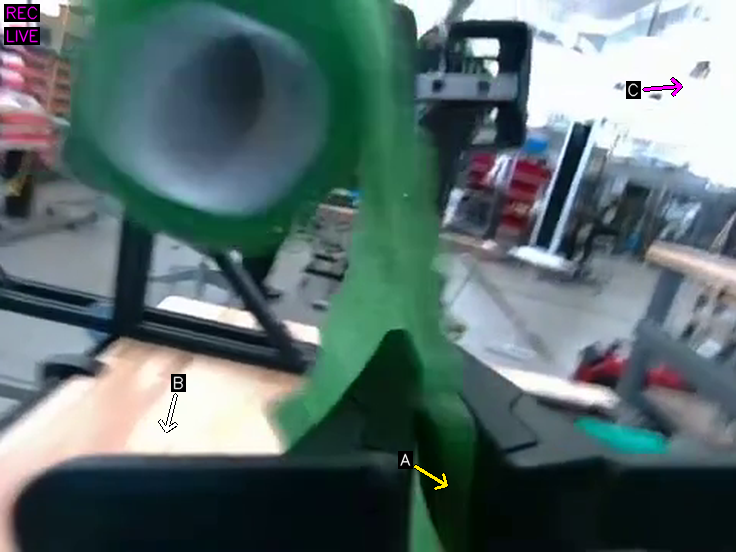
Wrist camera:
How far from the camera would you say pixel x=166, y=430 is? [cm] 49.0 centimetres from the camera.
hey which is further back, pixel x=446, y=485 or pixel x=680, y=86 Pixel x=680, y=86 is further away.
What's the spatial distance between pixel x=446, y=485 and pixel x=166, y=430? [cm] I'd say 48.2 centimetres.
